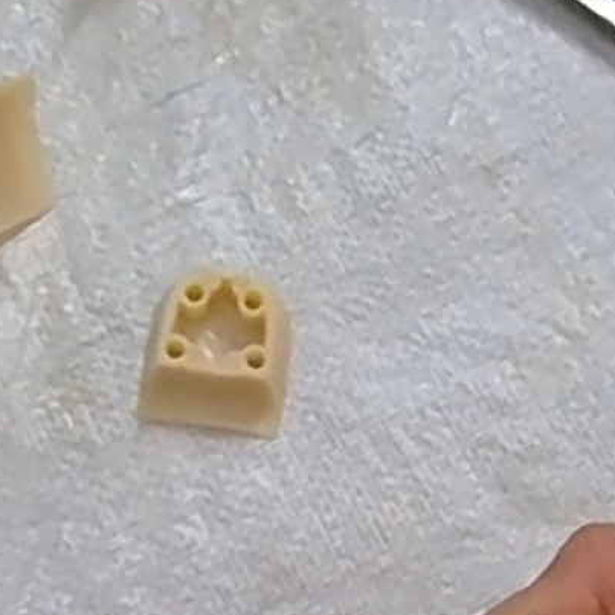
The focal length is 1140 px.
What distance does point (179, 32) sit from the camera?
1.169 feet

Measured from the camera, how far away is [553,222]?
0.340 meters

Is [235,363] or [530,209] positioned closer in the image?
[235,363]

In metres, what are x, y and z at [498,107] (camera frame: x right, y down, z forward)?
(0.057, -0.059, 0.353)

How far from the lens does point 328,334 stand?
0.320 meters

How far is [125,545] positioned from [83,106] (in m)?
0.135

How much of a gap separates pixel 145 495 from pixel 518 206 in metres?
0.137

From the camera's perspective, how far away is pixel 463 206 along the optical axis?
339 mm

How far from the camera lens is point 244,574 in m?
0.288

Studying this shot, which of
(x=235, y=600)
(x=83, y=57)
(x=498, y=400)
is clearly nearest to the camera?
(x=235, y=600)

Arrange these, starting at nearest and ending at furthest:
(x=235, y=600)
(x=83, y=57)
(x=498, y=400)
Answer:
(x=235, y=600)
(x=498, y=400)
(x=83, y=57)

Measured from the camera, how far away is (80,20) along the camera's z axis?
355mm

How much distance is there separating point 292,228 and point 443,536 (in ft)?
0.322

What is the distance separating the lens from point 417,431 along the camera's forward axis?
1.016ft

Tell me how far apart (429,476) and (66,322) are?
4.27 inches

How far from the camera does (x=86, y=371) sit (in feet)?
1.014

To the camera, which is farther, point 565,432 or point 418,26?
point 418,26

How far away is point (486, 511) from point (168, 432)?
87 mm

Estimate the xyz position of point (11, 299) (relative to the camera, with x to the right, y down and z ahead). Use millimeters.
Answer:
(-83, -2, 314)

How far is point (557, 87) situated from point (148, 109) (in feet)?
0.405

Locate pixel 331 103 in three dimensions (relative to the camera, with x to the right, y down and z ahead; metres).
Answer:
(0.007, -0.061, 0.349)

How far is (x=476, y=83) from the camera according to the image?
1.164 feet

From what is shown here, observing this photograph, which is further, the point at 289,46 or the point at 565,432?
the point at 289,46
